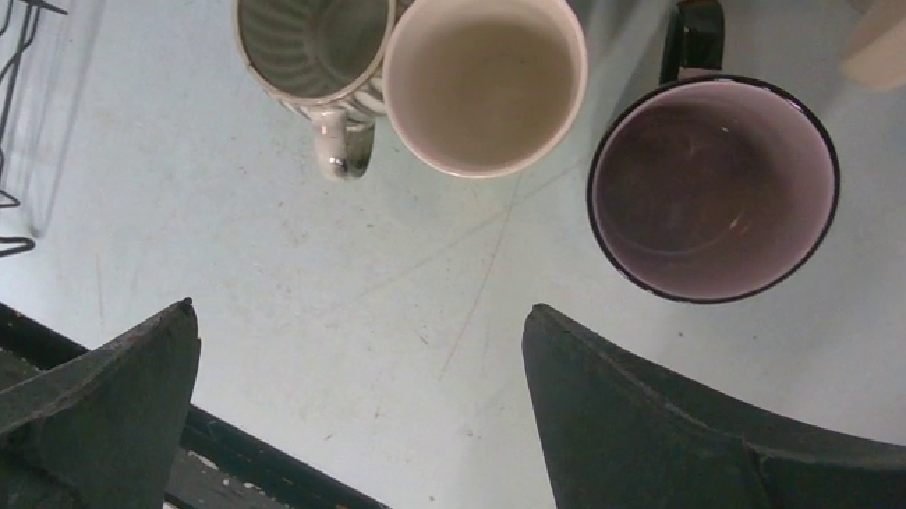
Input: Tell me if the ribbed at 314,9 is further right than the fingers. (Y/N)
Output: N
Input: Looking down the gripper's axis, how far ahead of the tips is the ribbed at 314,9 in centimeters?
Output: around 24.1 cm
